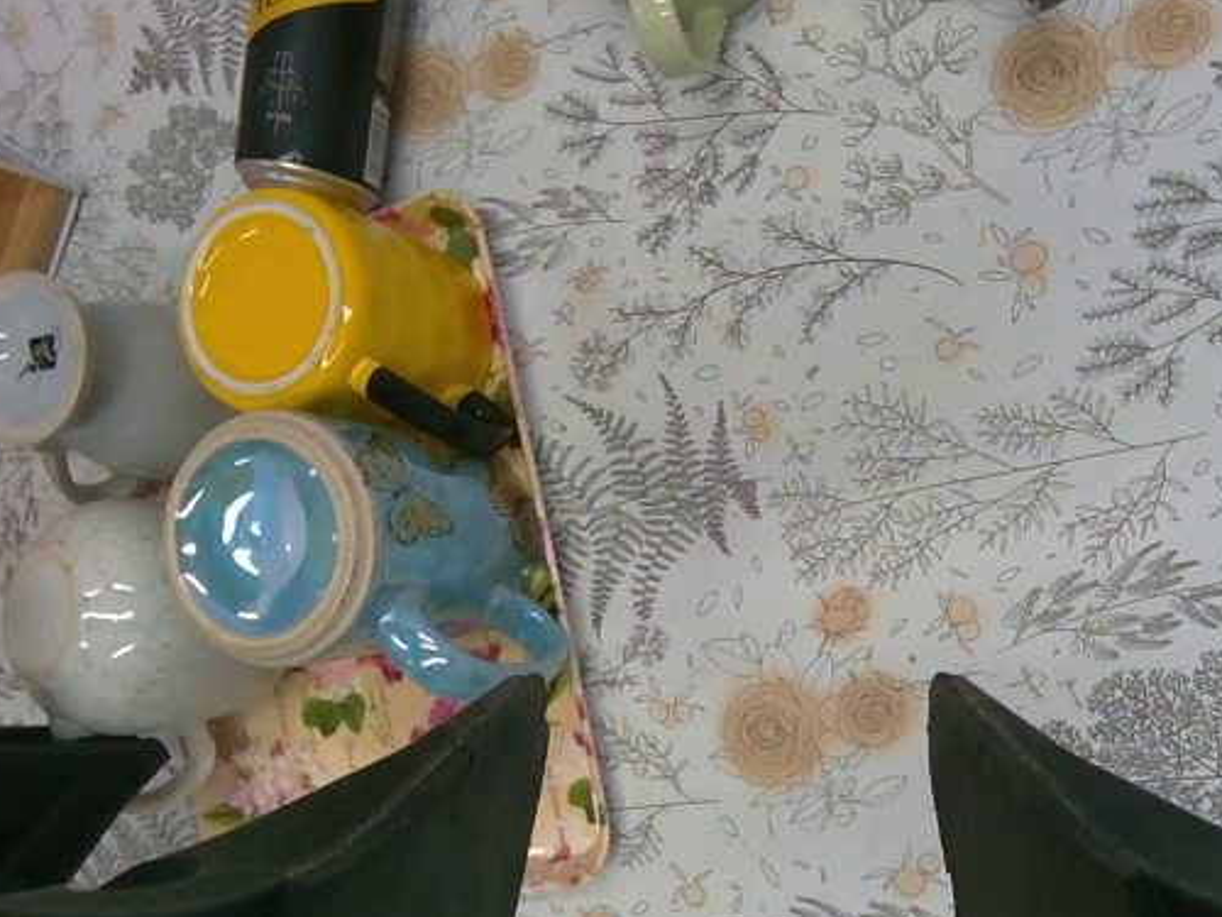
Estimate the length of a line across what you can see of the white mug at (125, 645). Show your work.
True size ≈ 12.6 cm
Endpoints: (46, 530), (209, 766)
Size in the image = √((209 - 46)² + (766 - 530)²) = 287 px
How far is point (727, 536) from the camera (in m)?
0.385
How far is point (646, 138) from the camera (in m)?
0.388
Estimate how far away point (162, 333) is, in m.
0.385
